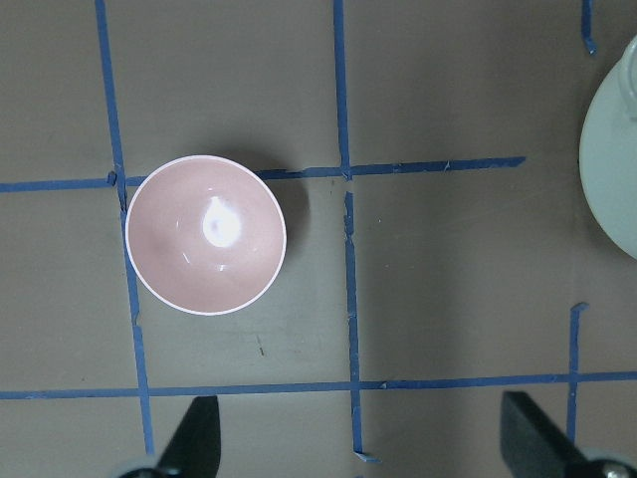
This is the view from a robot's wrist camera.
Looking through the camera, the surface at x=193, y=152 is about 48.4 centimetres away.
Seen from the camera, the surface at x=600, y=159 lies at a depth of 45.6 centimetres.
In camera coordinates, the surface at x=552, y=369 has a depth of 50.7 centimetres.
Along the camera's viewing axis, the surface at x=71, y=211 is 49.7 centimetres out.
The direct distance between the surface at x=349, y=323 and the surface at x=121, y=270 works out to 25.7 centimetres.
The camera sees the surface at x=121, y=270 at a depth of 50.5 centimetres.
